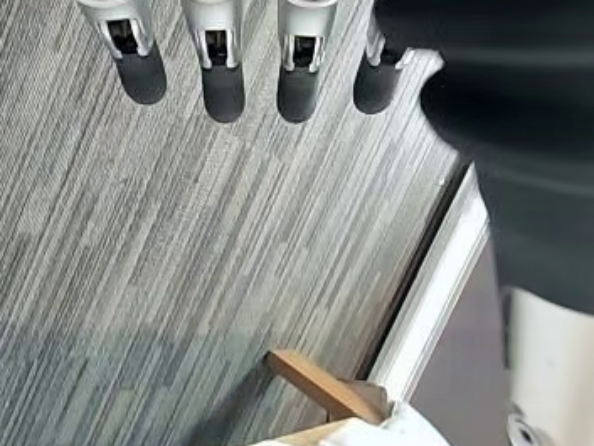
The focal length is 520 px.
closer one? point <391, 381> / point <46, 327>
Point <46, 327>.

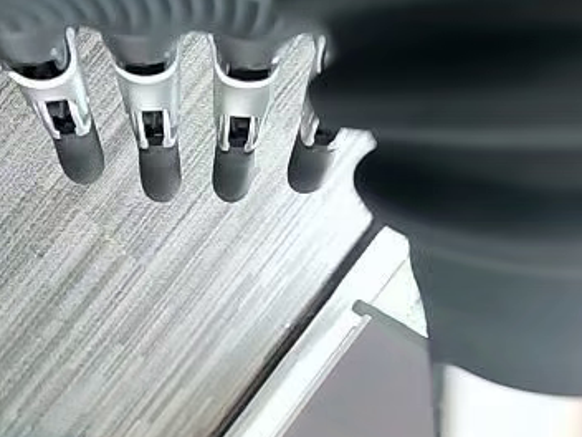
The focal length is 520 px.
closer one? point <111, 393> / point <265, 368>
Point <111, 393>.

